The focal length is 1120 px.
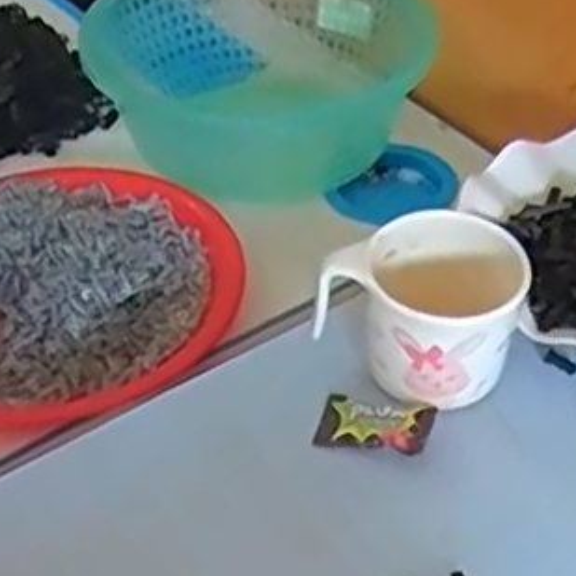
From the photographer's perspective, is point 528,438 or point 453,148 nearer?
point 528,438

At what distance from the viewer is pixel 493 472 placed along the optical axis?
0.513m

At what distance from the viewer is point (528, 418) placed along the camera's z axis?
540 mm

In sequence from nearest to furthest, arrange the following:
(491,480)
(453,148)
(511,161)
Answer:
(491,480) < (511,161) < (453,148)

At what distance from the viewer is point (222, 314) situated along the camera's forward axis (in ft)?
2.240

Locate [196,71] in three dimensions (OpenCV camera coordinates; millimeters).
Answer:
(-72, -170, 898)

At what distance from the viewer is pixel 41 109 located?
2.865 ft

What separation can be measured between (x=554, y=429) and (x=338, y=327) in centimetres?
12.0

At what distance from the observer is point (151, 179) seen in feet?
2.542

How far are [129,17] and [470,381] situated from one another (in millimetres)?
442

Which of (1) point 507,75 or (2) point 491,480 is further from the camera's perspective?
(1) point 507,75

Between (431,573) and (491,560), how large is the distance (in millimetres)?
27

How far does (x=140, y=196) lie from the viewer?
76.9 cm

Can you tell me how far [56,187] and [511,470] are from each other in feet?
1.304

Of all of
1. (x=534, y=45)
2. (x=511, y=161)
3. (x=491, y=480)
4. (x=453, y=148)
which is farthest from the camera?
(x=453, y=148)

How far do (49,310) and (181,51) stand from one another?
0.950ft

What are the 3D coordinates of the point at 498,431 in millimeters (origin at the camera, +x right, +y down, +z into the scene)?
(101, 69, 532)

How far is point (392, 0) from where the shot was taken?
2.661ft

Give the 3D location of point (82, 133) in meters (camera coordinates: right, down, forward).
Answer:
(-0.154, -0.116, 0.860)

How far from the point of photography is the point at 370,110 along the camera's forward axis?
77.1 centimetres

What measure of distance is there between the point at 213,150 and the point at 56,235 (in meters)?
0.130

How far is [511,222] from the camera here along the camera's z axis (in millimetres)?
622

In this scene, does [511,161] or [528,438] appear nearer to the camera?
[528,438]
